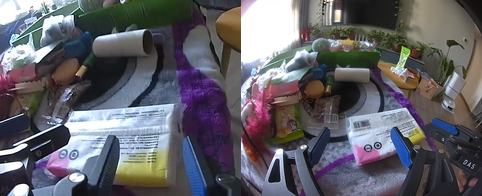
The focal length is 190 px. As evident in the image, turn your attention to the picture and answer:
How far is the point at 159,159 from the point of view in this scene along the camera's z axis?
0.146 metres

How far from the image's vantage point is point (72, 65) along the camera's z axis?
13.44 inches

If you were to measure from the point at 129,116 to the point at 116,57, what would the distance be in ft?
0.536

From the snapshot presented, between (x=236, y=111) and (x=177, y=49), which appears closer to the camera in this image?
(x=177, y=49)

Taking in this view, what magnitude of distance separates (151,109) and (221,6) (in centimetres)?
150.2

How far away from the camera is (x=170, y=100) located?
0.211 metres

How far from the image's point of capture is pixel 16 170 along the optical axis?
0.306 ft

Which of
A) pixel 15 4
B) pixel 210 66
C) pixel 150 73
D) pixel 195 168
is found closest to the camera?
pixel 195 168

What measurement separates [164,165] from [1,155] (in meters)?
0.120

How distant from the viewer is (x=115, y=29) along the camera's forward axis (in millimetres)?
380

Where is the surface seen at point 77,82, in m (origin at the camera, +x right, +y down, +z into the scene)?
(-0.073, -0.025, 0.317)

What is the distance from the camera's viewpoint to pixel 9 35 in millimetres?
1576

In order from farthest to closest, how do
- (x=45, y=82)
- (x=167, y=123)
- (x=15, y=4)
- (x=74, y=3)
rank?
(x=15, y=4)
(x=74, y=3)
(x=45, y=82)
(x=167, y=123)

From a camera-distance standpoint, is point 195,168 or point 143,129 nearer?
point 195,168

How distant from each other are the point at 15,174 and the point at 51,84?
0.267m

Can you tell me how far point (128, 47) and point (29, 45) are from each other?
9.19 inches

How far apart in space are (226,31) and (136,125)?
468 millimetres

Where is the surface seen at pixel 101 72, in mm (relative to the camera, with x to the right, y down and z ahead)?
(-32, -42, 317)

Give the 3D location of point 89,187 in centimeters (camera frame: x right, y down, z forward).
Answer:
(-1.5, 3.8, 7.6)

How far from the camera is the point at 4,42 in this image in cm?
161.1

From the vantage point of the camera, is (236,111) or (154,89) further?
(236,111)

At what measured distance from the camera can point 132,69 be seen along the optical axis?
0.289 metres

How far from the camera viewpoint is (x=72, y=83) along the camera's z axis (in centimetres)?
32.5
